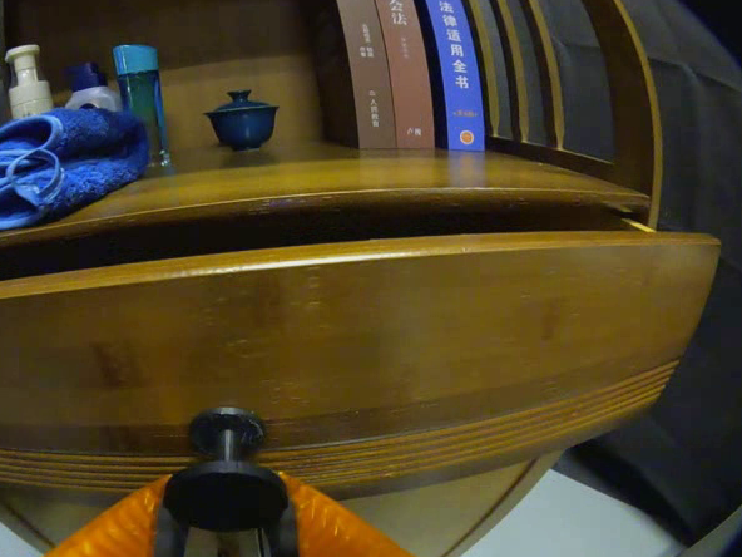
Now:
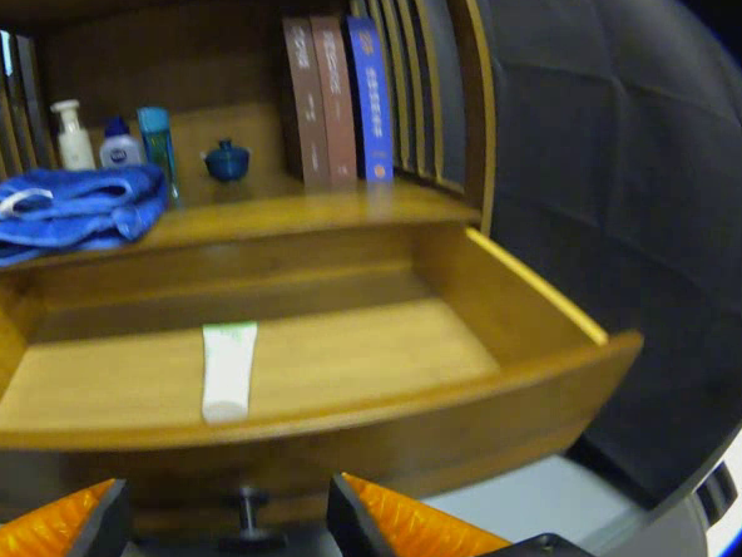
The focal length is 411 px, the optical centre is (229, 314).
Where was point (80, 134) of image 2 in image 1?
[38, 86]
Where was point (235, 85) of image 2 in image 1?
[255, 35]
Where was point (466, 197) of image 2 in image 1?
[617, 170]
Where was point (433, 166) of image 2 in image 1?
[549, 130]
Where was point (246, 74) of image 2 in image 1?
[270, 22]
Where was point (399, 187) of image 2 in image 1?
[495, 157]
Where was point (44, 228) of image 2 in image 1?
out of view
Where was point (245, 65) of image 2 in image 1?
[268, 12]
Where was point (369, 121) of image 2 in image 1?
[448, 66]
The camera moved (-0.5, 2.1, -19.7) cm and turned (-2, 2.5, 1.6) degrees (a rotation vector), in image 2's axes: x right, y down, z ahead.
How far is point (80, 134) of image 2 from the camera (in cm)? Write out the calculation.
Same point in image 1: (38, 86)
Lens distortion: too large to triangulate
Depth by eye ≈ 49.5 cm
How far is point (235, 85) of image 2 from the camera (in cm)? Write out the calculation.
Same point in image 1: (255, 35)
Lens distortion: too large to triangulate
Depth by eye ≈ 56.9 cm
